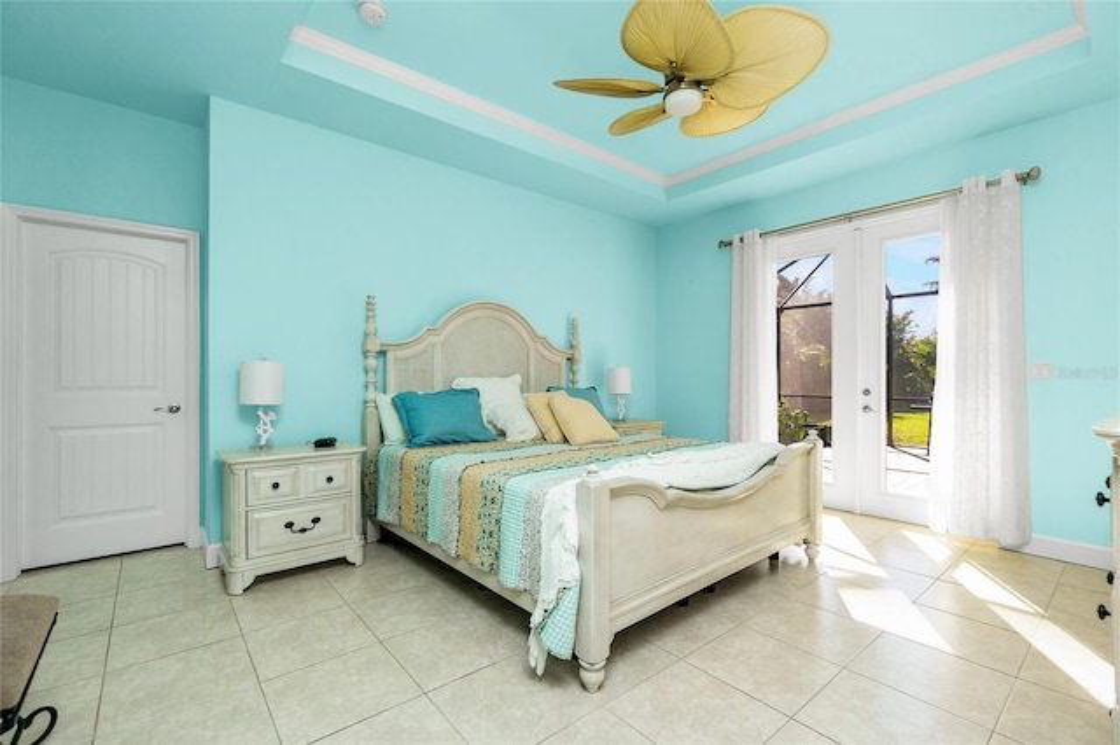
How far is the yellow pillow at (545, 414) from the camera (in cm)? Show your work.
Endpoints: (535, 392), (553, 443)
True span: about 38.0 cm
Apparent span = sqrt((553 - 535)^2 + (443 - 392)^2) = 54 px
Focal length: about 510 px
Depth = focal length * true span / apparent span = 510 * 38.0 / 54 = 358.9 cm
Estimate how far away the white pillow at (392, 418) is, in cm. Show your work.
Endpoints: (383, 393), (396, 444)
True span: about 34.8 cm
Apparent span = sqrt((396 - 383)^2 + (444 - 393)^2) = 53 px
Depth = focal length * true span / apparent span = 510 * 34.8 / 53 = 334.9 cm
